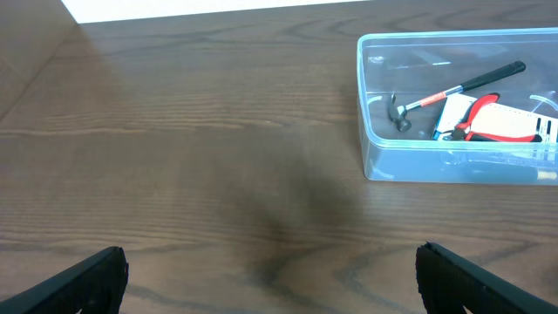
The side-to-side move that centers the gripper on the container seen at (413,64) is 191 mm right.
In its own frame, the gripper should go toward the hammer by 314 mm right and 17 mm up.
Seen from the wrist camera, the pliers are offset from the fingertips by 230 mm right.
Only counting the approach direction, the container is forward of the fingertip plane by 354 mm.
Depth-wise, along the approach, the pliers lie in front of the fingers by 263 mm.
Counting only the direction the gripper points, the hammer is ahead of the jaw tips by 319 mm.
